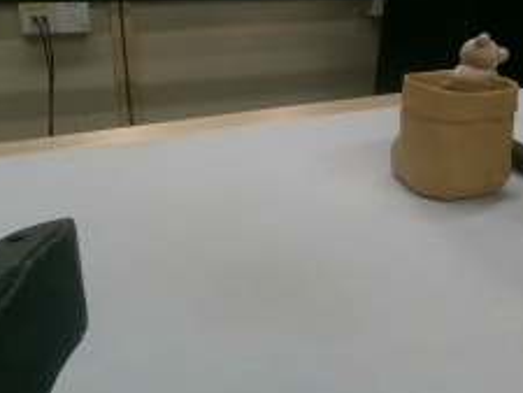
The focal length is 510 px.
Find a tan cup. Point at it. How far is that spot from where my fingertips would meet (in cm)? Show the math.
Where the fingertips would meet: at (313, 238), depth: about 11.4 cm
Tan cup: at (452, 145), depth: about 33.2 cm
Ahead = object depth - fingertip depth = 33.2 - 11.4 = 21.8 cm
Right of the fingertips: about 11.0 cm
Down from the fingertips: about -4.7 cm
Distance = sqrt(ahead^2 + right^2 + down^2) = sqrt(21.8^2 + 11.0^2 + (-4.7)^2) = 24.9 cm
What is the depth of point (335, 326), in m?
0.236
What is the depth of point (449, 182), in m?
0.344
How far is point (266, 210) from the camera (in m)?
0.334
